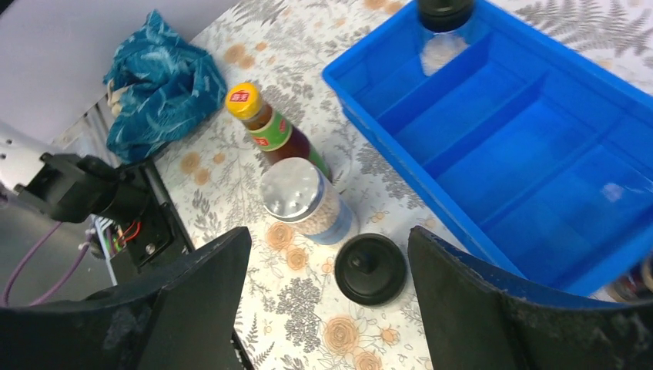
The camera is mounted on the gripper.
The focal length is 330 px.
Q1. How far sideways must you move the gripper to be aligned with the black-domed bottle at (371, 267)?
A. left 3.6 centimeters B. right 3.6 centimeters
A1. B

Q2. How far is it, along the gripper's heading, from the fingertips to the black-domed bottle at (371, 267)?
A. 4.6 centimeters B. 7.6 centimeters
A2. A

